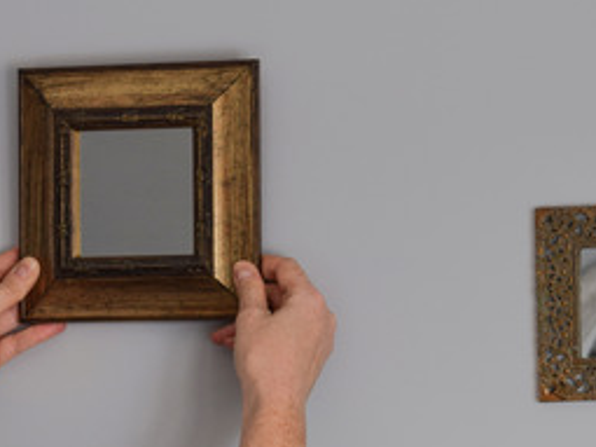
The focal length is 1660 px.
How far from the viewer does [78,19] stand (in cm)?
187

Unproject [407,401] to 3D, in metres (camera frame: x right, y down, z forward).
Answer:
(0.12, 0.19, 1.77)

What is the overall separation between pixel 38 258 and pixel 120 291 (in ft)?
0.34

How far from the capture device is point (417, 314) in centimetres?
177

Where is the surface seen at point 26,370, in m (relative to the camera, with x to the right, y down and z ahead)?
(-0.30, 0.17, 1.86)

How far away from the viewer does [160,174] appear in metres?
1.83

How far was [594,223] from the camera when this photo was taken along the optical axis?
1.73 metres

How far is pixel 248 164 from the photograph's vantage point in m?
1.79

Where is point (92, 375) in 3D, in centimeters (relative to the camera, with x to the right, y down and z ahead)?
(-23, 17, 185)

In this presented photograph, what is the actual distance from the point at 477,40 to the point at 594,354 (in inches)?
13.9

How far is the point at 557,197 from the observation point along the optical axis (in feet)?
5.73

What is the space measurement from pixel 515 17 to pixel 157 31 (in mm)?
394

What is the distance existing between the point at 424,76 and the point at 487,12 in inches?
3.7

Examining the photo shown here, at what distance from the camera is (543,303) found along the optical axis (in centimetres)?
174

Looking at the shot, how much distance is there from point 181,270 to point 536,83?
0.43 metres

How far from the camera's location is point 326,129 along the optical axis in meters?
1.81

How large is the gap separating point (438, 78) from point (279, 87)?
0.57ft

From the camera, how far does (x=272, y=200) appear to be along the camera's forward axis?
182cm
